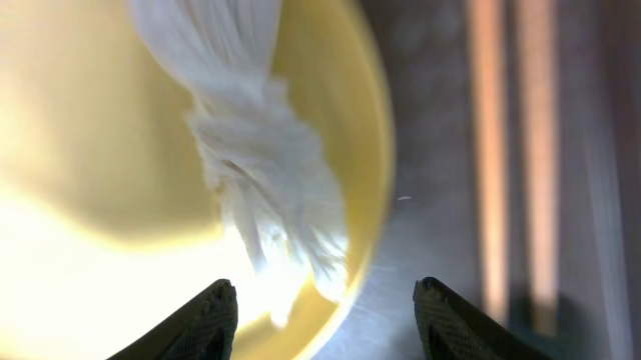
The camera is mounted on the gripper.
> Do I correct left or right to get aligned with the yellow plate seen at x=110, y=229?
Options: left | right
left
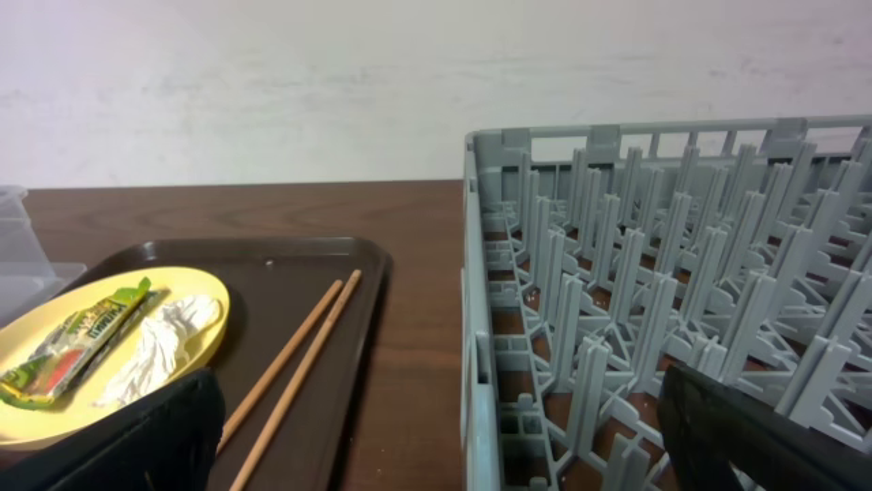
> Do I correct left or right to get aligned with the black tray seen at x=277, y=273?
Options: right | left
left
